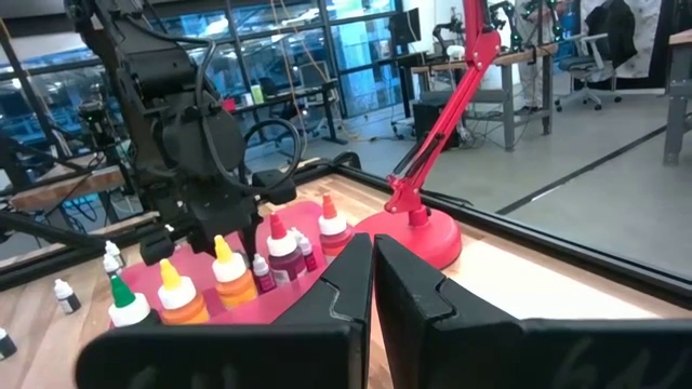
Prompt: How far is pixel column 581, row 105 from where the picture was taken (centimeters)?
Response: 400.1

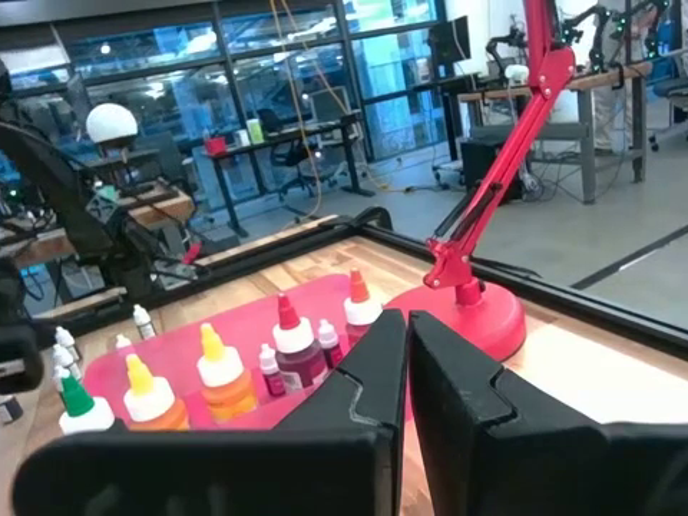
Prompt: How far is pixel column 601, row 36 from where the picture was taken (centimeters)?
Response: 287.7

